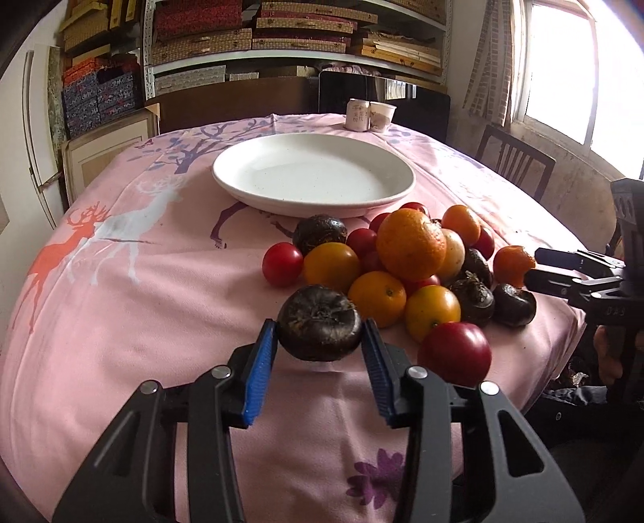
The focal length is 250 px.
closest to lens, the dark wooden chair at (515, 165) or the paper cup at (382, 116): the paper cup
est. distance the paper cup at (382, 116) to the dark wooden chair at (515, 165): 66 cm
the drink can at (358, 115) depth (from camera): 57 cm
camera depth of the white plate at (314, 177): 31 cm
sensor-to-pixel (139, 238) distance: 21 cm
